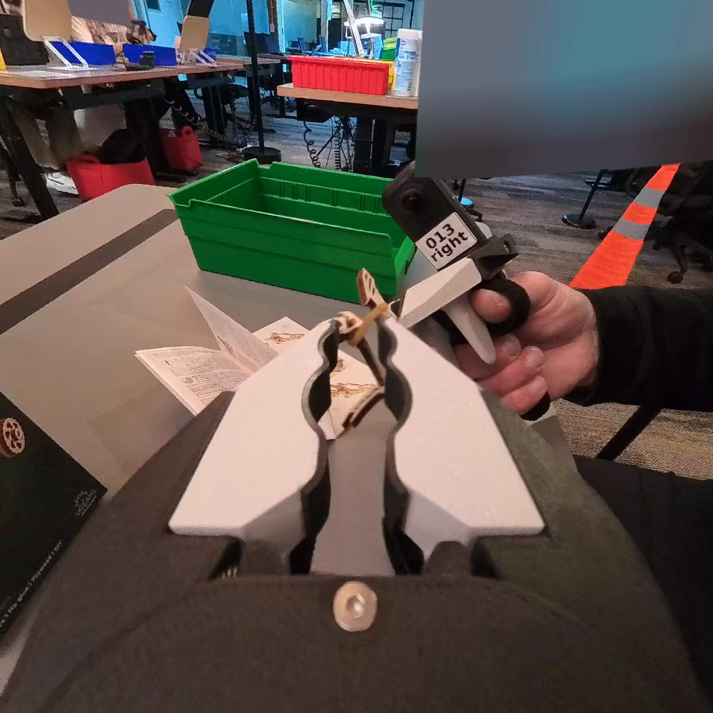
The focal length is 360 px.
From where this photo was taken, how far away is the spot at pixel (87, 80) in m? Digits only.
Answer:
1.81
Say whether the spot at pixel (534, 541) is located less than 0.03 m from the camera that shot this. True or false?
Answer:
False
How much distance separates the camera from the spot at pixel (616, 546) in m? Digits only.
Answer:
0.06
Tell me the distance from the viewpoint to the spot at pixel (3, 555). In m, please. Digits only.
Answer:
0.19
Determine whether the spot at pixel (83, 161) is located at a distance greater than 3.6 m from the camera. True or false?
Answer:
False
Along the viewing direction, how far away is the spot at pixel (286, 122) in m? Digits only.
Answer:
4.89
At what distance from the camera does the spot at pixel (271, 148) appear in m? Digits only.
Answer:
3.62
